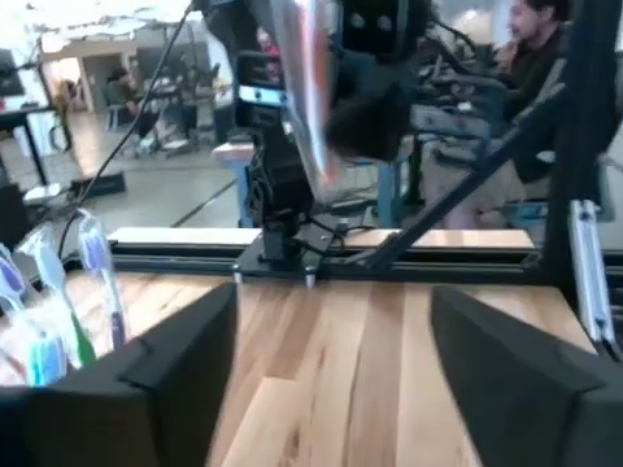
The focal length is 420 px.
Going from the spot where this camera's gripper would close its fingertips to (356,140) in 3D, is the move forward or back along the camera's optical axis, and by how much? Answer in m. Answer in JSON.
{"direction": "forward", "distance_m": 0.139}

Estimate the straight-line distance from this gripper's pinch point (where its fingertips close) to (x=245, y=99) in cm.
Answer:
23.5

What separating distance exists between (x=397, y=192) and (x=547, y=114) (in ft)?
4.100

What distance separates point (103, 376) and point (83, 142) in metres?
5.135

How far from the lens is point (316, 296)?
560 millimetres

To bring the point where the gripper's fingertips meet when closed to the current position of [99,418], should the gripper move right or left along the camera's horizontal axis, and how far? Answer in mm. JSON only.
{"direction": "left", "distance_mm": 30}

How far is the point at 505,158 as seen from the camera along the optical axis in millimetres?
485

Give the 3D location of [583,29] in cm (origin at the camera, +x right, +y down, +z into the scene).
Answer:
(26.7, -20.1, 42.0)

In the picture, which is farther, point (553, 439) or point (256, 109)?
point (256, 109)

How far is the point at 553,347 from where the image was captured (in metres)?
0.072

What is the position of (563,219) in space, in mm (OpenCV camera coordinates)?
(292, -16, 493)

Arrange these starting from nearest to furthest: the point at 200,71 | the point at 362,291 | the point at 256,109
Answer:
the point at 256,109
the point at 362,291
the point at 200,71

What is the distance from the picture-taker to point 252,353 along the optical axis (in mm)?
458

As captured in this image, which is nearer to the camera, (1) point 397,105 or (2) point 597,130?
(1) point 397,105

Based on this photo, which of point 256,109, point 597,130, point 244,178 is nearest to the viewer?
point 256,109

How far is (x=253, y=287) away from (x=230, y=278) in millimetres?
52

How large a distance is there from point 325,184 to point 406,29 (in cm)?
11.5

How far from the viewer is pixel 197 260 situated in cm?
66.3

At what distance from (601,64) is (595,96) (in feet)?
0.101

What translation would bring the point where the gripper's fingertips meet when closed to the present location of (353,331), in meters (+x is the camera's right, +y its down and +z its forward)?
(0.041, 0.092, 0.372)

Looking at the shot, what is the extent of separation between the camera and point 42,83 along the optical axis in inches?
153.15

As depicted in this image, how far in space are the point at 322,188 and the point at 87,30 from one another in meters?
5.210

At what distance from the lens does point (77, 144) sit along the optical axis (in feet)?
14.444

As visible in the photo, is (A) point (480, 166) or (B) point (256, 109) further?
(A) point (480, 166)

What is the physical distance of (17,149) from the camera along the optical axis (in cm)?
378.5

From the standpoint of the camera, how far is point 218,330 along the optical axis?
87mm

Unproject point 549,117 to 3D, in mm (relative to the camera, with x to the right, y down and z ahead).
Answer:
(256, -125, 459)
